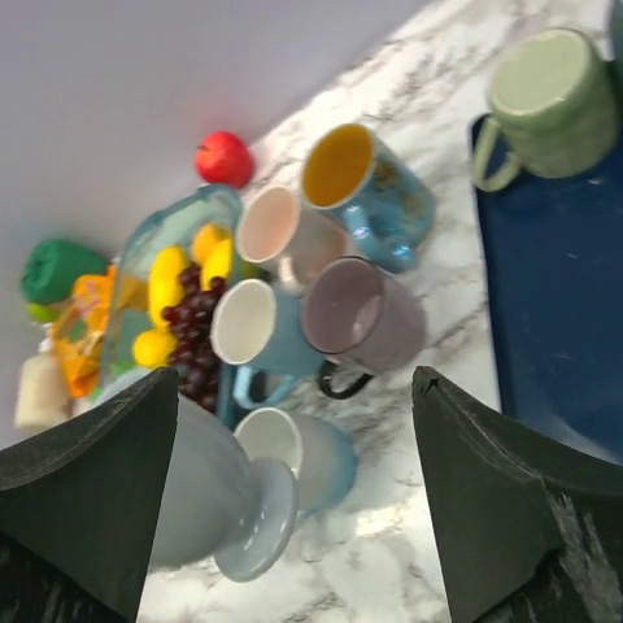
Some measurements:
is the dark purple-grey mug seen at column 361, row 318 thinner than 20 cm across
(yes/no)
Yes.
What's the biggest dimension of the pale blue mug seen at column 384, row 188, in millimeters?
Estimated 136 mm.
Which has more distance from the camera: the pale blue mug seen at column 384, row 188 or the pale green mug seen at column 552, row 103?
The pale blue mug, I'd say.
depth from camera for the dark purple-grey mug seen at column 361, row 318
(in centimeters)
52 cm or so.
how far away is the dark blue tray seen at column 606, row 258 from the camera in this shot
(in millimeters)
396 mm, roughly.
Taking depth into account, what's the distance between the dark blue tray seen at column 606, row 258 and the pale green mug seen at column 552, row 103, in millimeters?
Estimated: 127 mm.
